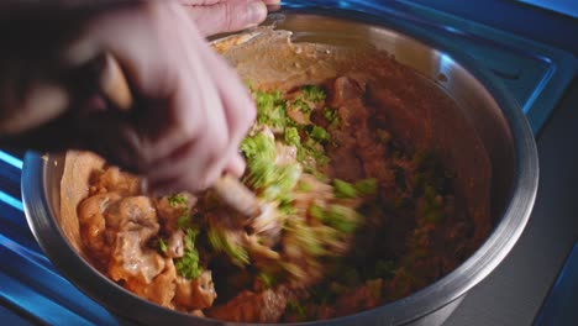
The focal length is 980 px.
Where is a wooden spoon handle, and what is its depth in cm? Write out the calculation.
Location: (126, 103)
Opposite edges: (99, 66), (257, 215)
Size in the image = √((257 − 99)² + (215 − 66)²) = 217 px
Physical size ≈ 11.5 cm
Distance from the camera = focal length × physical size ÷ size in the image = 980 × 11.5 ÷ 217 = 51.9 cm
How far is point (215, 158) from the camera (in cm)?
55.0
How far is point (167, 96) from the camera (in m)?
0.520
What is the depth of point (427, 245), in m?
0.774
